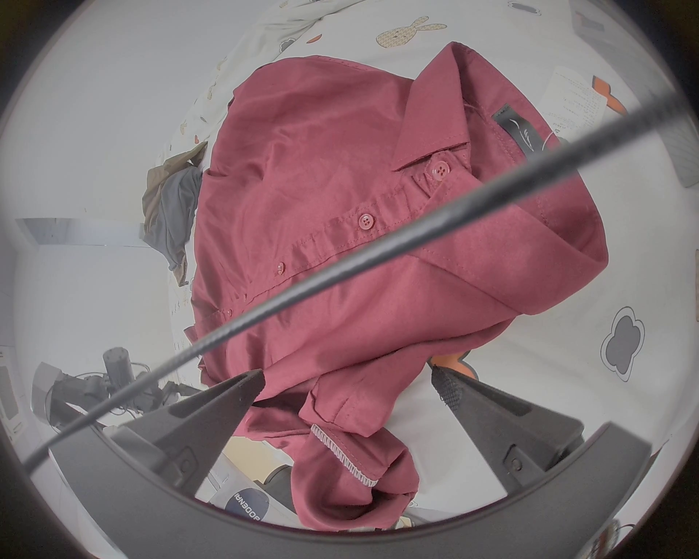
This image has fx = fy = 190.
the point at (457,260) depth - 0.089 m
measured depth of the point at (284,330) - 0.181 m
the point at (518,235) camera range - 0.067 m
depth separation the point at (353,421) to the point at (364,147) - 0.041 m
